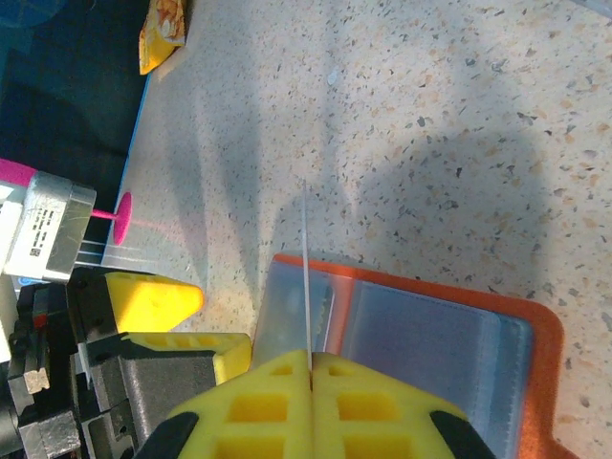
* **the surface at (342, 159) camera depth:** 7.2 inches.
* **the surface at (542, 394) depth:** 3.9 inches.
* **the surface at (455, 300) camera depth:** 4.8 inches.
* **Distance (the surface at (455, 300), the surface at (42, 141)):** 25.2 inches.
* **real distance the surface at (480, 335) to the surface at (542, 394):** 0.8 inches.
